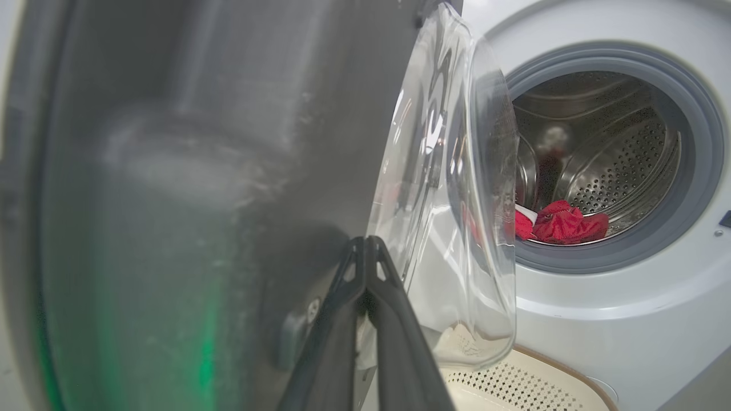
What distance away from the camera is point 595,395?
44.5 cm

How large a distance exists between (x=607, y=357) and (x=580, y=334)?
0.185 ft

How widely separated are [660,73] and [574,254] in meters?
0.28

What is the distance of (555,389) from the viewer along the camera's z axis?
491 mm

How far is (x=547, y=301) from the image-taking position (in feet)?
1.57

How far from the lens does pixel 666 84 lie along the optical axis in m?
0.30

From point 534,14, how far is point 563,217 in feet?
1.09

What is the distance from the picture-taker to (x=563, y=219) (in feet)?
1.59

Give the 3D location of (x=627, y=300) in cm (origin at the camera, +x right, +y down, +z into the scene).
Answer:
(40.7, 14.8, 41.3)

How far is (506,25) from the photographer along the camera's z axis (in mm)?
348

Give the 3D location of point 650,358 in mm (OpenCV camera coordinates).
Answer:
(451, 242, 412)

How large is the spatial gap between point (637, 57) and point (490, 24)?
0.17 m

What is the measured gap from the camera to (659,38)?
293 mm

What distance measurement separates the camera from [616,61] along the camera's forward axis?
0.32 m

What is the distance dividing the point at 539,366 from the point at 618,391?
0.428 feet

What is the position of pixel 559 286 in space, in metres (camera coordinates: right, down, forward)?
(0.330, 0.139, 0.462)

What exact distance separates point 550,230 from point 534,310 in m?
0.14

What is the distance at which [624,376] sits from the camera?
0.44m
